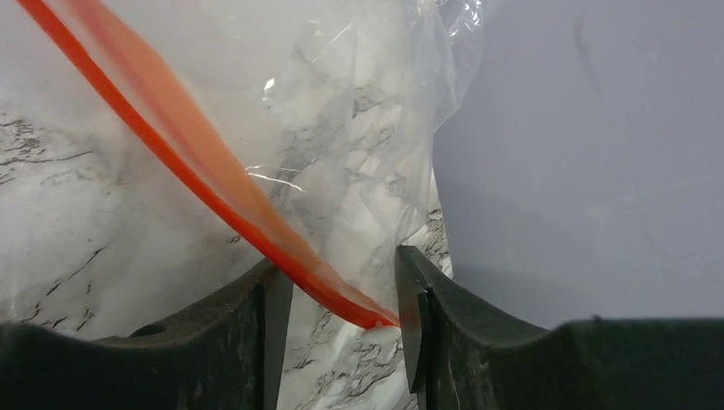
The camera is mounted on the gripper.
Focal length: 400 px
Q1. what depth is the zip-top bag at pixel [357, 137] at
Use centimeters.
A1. 18.9 centimeters

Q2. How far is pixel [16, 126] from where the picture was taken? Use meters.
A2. 0.096 meters

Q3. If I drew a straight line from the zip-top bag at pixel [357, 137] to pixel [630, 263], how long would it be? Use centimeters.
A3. 19.1 centimeters

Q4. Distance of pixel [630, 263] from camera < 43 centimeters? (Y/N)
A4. Y

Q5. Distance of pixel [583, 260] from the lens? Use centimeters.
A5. 26.3 centimeters

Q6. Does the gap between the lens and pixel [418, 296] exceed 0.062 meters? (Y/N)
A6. Y

